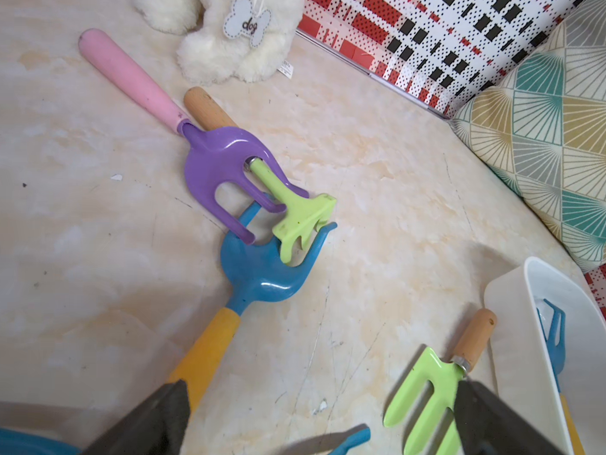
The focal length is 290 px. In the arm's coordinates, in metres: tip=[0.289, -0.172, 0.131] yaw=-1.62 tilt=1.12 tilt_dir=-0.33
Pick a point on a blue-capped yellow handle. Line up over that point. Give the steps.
Blue-capped yellow handle: pixel (199, 364)
Where the gripper would land: (225, 415)
Error right in the image ~ -0.024 m
Error up in the image ~ 0.023 m
Image right, in the arm's axes = (cos(yaw), sin(yaw)) = (cos(-1.62), sin(-1.62)) = (-0.049, -0.999)
Image up, in the arm's axes = (-sin(yaw), cos(yaw)) = (0.999, -0.049)
Move = error right * image right + error up * image up = -0.024 * (-0.049, -0.999) + 0.023 * (0.999, -0.049) = (0.024, 0.023) m
Target = tip + move = (0.289, -0.172) + (0.024, 0.023) = (0.313, -0.149) m
Distance to move = sqrt(0.024**2 + 0.023**2) = 0.033 m
Lined up before the move (within 0.02 m)? 0.033 >= 0.02, so no
